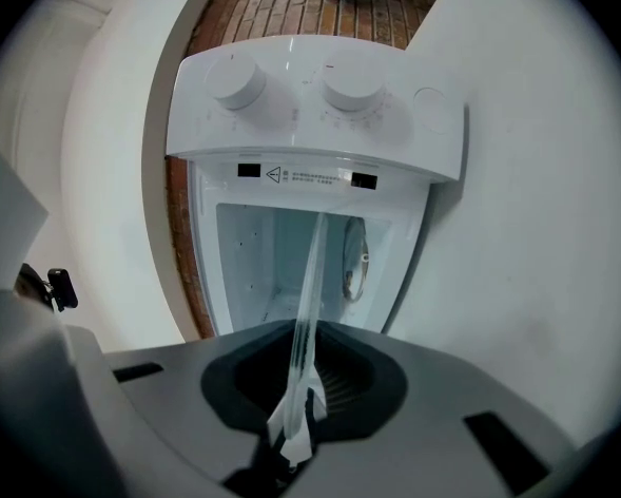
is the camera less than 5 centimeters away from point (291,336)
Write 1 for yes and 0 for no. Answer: 0
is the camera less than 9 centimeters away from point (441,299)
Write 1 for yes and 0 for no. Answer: 0
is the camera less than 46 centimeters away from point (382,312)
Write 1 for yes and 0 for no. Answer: 1
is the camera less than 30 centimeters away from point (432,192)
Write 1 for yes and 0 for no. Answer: 1
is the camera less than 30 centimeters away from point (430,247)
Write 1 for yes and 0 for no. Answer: 1
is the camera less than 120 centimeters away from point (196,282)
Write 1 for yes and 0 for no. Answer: 1
